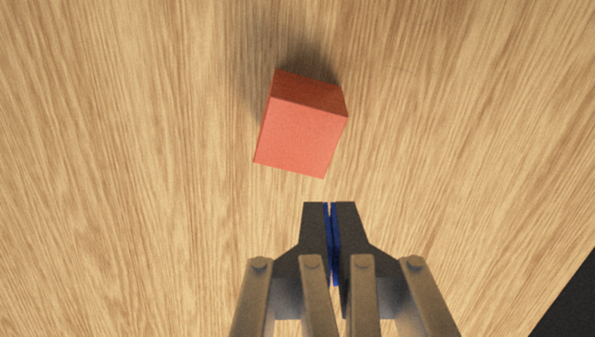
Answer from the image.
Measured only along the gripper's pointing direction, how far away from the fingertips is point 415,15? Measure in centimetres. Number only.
9.3
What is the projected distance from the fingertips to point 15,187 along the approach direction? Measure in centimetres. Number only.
9.6
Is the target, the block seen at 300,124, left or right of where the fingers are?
left
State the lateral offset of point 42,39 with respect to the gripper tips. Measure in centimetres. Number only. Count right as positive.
-14.6
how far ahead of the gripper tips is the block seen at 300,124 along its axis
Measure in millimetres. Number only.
56
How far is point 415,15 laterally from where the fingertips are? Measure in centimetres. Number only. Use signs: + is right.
4.8
